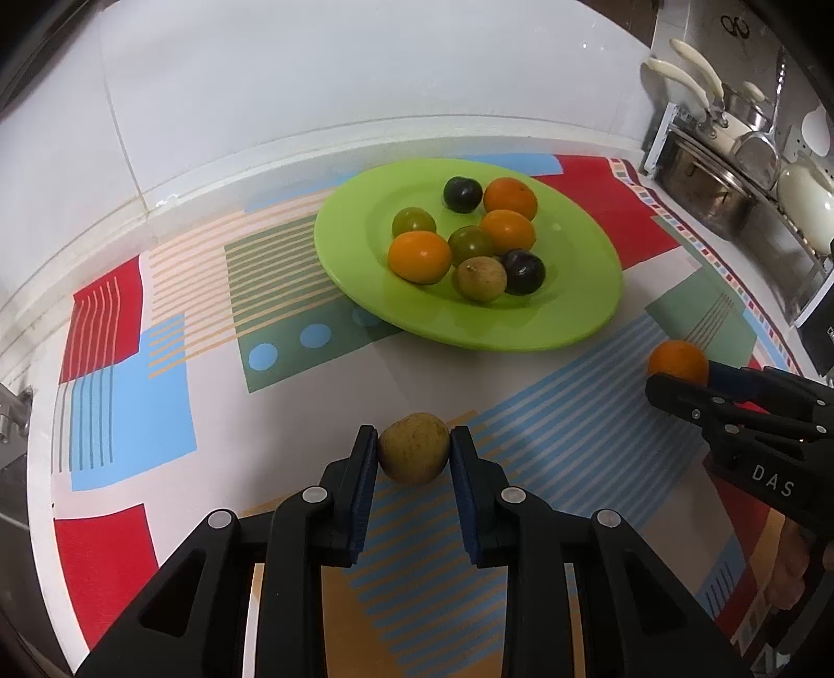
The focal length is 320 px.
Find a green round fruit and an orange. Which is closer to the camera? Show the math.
Green round fruit: at (412, 217), depth ≈ 18.9 cm
Orange: at (418, 255), depth ≈ 16.7 cm
Compare the depths: 16.7 < 18.9
Closer: orange
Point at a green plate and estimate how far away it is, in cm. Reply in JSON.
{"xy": [580, 292], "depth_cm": 18.1}
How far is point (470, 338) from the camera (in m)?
0.149
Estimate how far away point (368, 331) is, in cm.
17.1
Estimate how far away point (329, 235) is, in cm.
18.8
